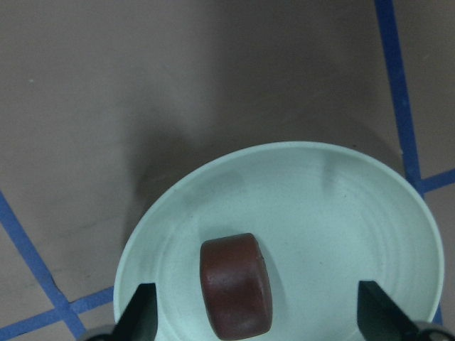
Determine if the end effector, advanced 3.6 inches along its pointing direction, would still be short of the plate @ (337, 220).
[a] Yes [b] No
[b]
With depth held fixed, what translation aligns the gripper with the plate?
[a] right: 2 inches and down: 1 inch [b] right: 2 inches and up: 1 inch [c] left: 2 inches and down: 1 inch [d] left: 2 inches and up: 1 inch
[b]
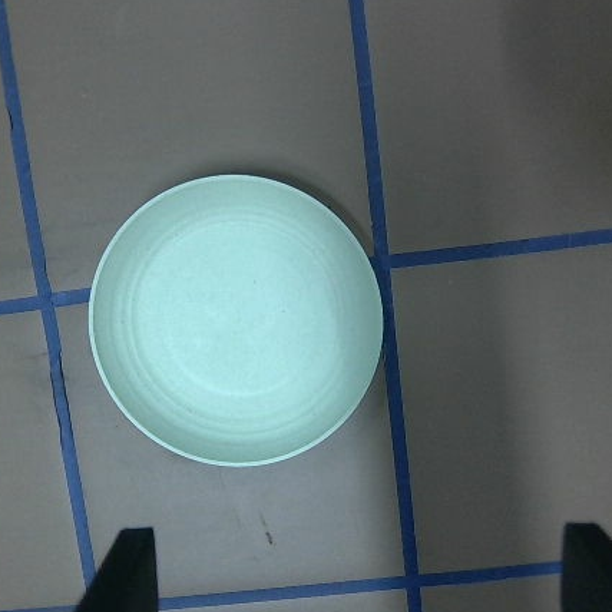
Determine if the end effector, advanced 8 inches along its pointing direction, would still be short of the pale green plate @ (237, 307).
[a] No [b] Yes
[b]
